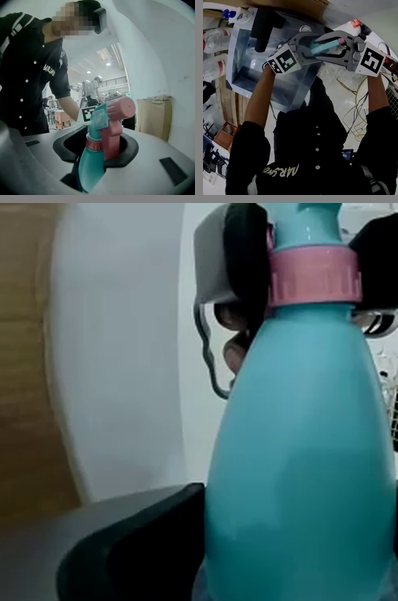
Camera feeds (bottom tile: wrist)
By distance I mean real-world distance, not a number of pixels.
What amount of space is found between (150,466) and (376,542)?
0.608ft

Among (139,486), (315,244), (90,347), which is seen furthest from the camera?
(139,486)

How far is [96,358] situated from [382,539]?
0.17 m

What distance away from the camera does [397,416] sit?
2.575 feet

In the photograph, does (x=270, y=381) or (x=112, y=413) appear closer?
(x=270, y=381)

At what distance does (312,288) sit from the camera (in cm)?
5.1

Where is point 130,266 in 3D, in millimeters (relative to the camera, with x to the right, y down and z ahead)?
(-52, -88, 158)

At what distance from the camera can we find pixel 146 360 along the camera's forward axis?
188mm

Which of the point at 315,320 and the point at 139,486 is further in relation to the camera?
the point at 139,486

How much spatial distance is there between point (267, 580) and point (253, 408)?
0.05m

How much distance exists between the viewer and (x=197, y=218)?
0.39m

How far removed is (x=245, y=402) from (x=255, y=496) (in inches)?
0.99

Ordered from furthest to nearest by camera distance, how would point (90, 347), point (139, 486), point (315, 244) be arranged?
point (139, 486), point (90, 347), point (315, 244)

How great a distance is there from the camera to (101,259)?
145mm

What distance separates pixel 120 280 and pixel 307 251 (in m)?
0.14

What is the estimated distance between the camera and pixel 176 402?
0.22m

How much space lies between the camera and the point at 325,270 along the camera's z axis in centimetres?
4.9

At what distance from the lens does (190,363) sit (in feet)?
1.49

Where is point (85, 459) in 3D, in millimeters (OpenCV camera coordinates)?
(-78, 39, 174)

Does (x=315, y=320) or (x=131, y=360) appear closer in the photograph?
(x=315, y=320)

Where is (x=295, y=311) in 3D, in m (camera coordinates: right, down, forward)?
(0.024, -0.024, 0.056)

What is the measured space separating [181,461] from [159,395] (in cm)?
7.1

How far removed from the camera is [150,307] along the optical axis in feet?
0.58
